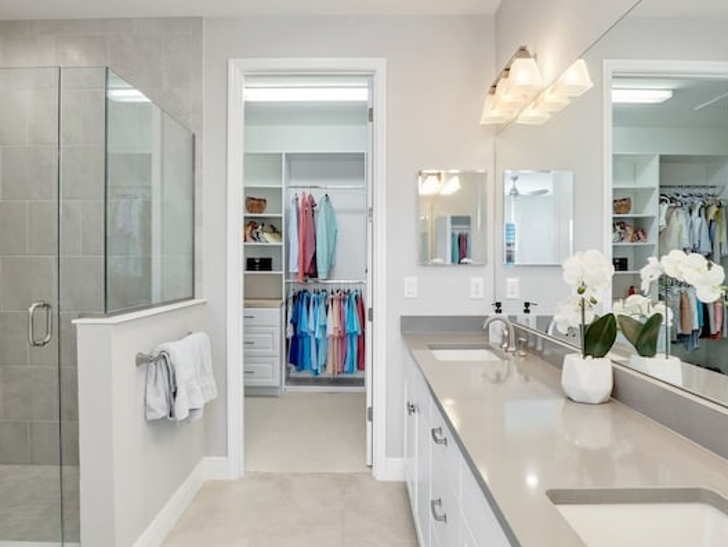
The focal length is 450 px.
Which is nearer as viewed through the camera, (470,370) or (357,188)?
(470,370)

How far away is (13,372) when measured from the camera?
2335mm

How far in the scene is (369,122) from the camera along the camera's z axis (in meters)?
2.80

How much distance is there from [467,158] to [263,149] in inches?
106

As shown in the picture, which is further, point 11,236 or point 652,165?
point 11,236

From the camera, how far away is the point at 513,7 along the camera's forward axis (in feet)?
7.74

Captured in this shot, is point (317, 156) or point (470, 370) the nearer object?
point (470, 370)

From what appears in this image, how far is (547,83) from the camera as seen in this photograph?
2006mm

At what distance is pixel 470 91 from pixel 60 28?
2.51 metres

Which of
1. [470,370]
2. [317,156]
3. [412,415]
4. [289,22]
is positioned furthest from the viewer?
[317,156]

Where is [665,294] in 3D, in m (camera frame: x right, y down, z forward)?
(0.81, 0.06, 1.26)

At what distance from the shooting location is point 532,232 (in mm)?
2316

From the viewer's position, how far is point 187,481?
245 cm

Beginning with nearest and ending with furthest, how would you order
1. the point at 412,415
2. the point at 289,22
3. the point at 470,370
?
the point at 470,370 → the point at 412,415 → the point at 289,22

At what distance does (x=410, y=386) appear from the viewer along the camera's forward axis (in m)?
2.27

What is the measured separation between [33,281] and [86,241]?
56 centimetres

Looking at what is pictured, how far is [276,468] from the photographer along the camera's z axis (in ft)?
9.36

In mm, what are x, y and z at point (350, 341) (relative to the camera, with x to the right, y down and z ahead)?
(-146, 697, 4634)

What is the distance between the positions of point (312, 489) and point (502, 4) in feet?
9.64

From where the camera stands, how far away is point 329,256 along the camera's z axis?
4721mm

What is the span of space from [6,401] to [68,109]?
61.9 inches

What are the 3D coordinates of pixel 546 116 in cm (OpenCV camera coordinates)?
(81, -70, 203)

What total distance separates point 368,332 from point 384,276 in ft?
1.19
